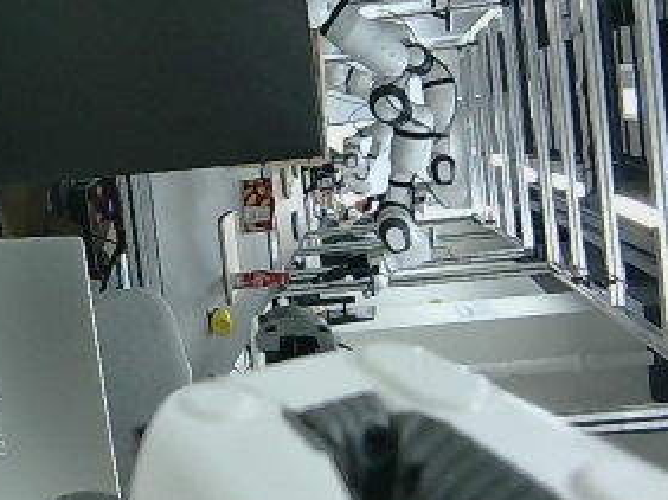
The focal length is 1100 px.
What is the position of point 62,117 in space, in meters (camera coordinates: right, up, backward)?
(-0.199, 0.098, -0.791)

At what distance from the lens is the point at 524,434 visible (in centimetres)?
10.5

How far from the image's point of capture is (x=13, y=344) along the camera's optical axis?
3.080 ft

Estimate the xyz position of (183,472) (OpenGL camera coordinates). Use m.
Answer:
(-0.013, -0.020, -0.096)

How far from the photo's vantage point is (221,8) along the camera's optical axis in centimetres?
72.8

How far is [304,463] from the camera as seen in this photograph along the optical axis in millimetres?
95

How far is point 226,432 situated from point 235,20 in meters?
0.656

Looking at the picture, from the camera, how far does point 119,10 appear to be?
2.428ft

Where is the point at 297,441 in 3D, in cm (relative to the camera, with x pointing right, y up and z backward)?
(-0.3, -1.7, -9.9)

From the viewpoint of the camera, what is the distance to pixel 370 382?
0.372 feet

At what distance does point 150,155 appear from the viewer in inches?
31.37

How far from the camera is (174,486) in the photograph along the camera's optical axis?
9.7 cm

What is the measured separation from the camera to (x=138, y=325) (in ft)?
4.749
